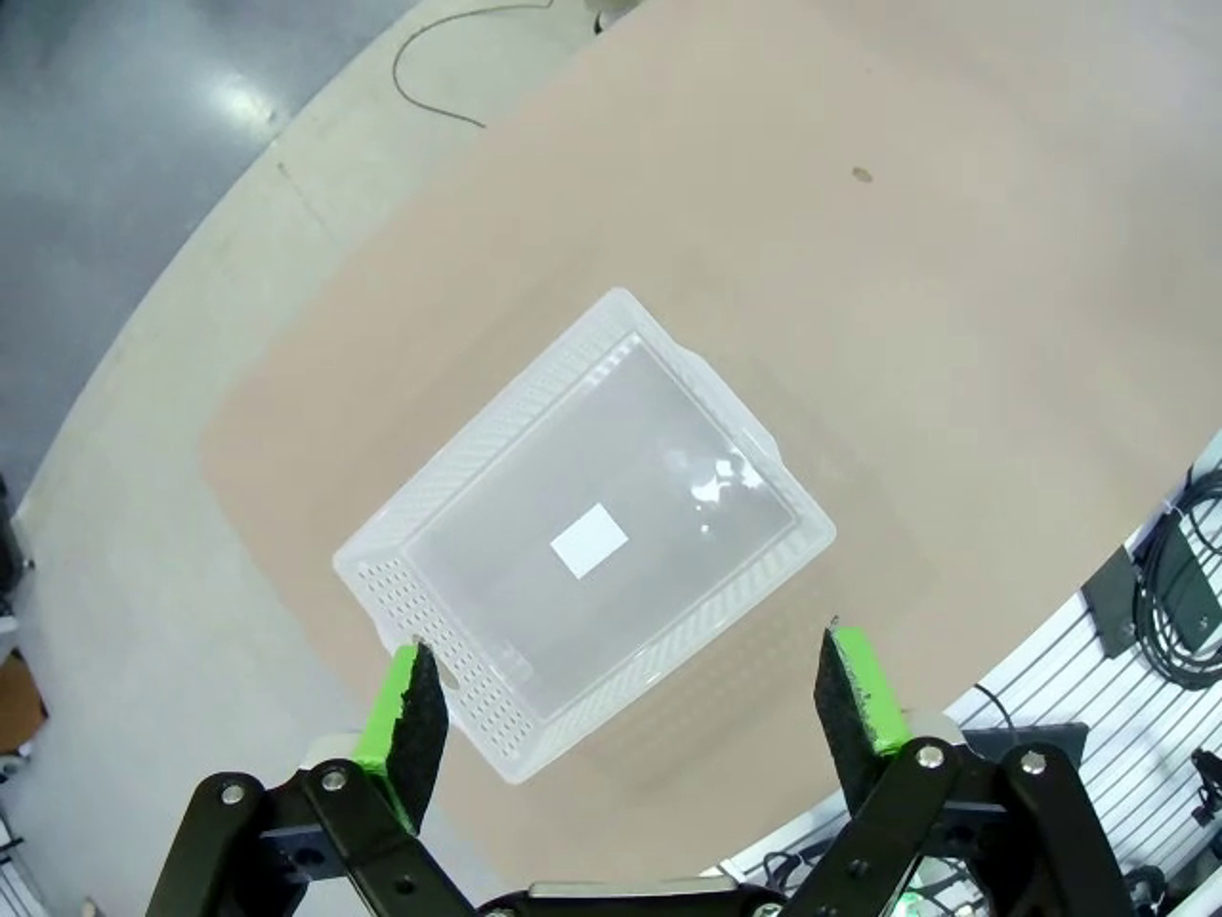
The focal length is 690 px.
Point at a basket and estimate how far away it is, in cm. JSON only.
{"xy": [476, 436], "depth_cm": 47.3}
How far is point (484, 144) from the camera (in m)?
0.529
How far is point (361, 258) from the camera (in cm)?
55.0
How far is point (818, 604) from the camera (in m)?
0.489
